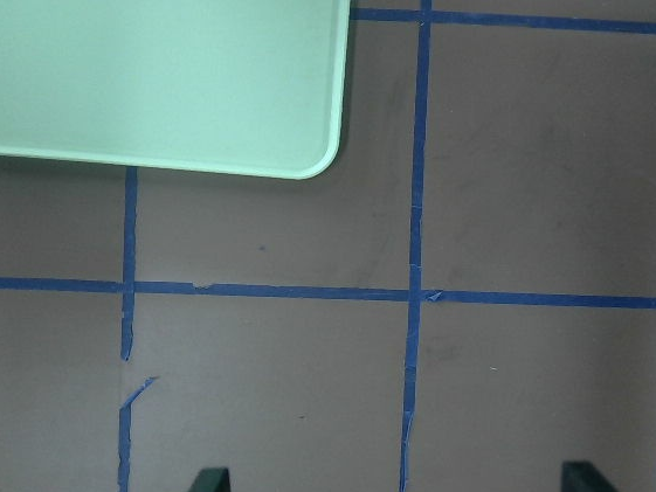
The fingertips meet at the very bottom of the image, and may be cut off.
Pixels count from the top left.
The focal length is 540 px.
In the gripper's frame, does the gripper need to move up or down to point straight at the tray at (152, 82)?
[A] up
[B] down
[A] up
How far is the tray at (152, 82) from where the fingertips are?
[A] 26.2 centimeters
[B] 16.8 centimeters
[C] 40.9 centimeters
[C] 40.9 centimeters
